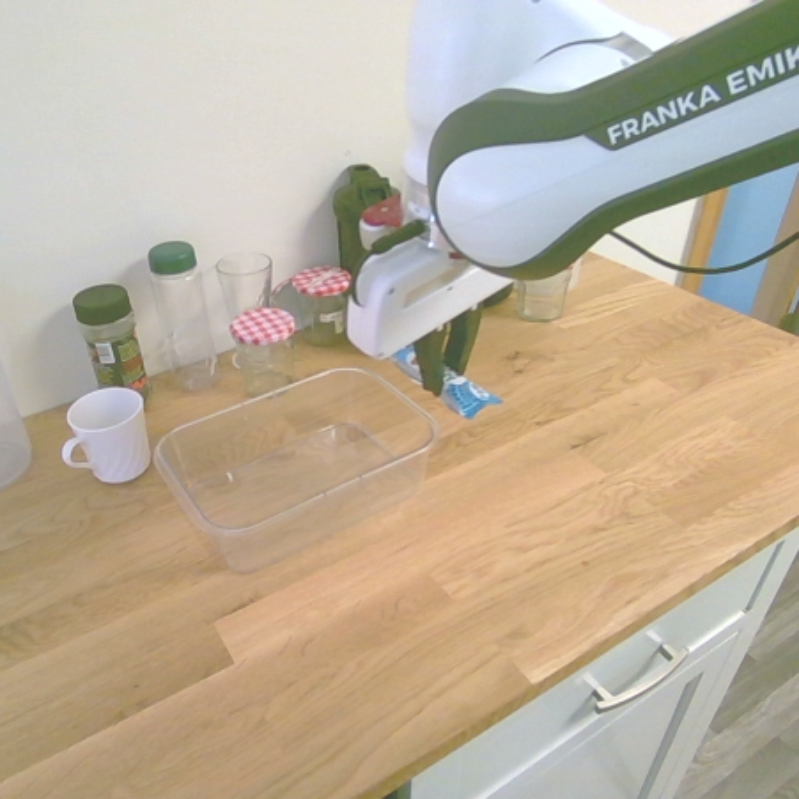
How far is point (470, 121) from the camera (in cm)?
35.0
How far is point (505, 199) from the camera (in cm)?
34.4
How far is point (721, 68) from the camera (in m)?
0.27
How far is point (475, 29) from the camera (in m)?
0.40
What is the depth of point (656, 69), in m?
0.29
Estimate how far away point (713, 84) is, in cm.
27.4
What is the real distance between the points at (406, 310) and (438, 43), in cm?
18.0
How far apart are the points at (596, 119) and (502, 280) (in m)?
0.28
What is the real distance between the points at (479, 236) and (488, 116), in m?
0.06
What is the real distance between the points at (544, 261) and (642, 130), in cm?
7.8
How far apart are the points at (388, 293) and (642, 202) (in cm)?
20.8
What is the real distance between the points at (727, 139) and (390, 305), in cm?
25.4
